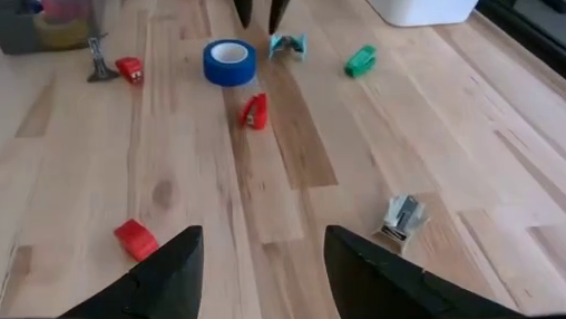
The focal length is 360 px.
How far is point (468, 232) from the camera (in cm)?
28.5
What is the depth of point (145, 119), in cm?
37.3
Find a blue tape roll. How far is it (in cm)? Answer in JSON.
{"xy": [230, 54], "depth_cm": 43.4}
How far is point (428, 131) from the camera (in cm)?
36.5
